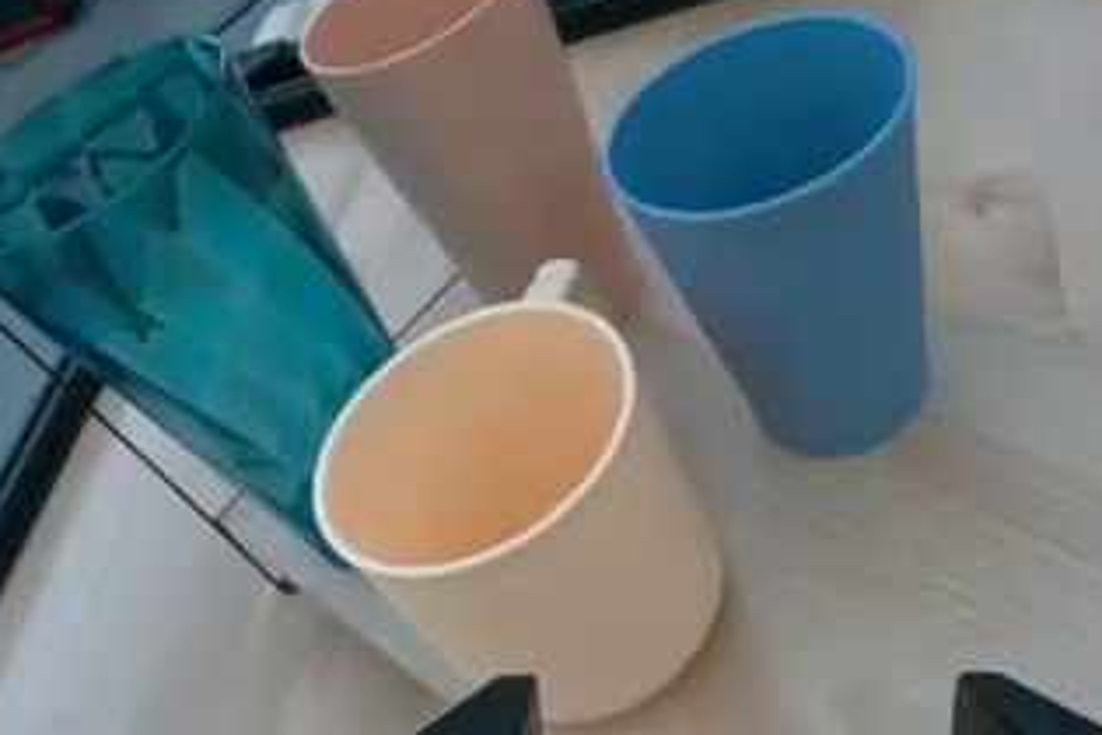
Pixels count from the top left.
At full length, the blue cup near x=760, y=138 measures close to 11.7cm.
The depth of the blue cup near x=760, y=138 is 32.0cm.
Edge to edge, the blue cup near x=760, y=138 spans 6.8cm.
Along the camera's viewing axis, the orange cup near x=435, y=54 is 31.7cm out.
